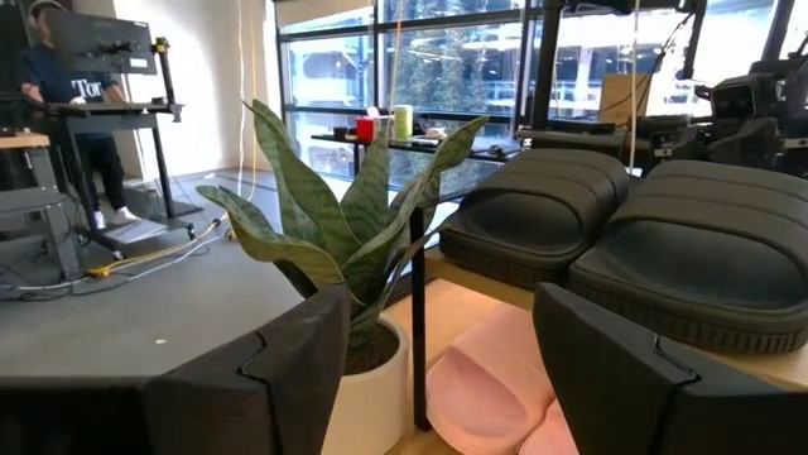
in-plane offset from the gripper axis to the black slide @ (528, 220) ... Right: 62 mm; down: 23 mm.
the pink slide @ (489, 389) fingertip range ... 257 mm.
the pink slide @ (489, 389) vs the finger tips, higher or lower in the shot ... Lower.
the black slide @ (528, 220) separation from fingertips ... 154 mm.
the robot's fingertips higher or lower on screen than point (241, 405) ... Higher.
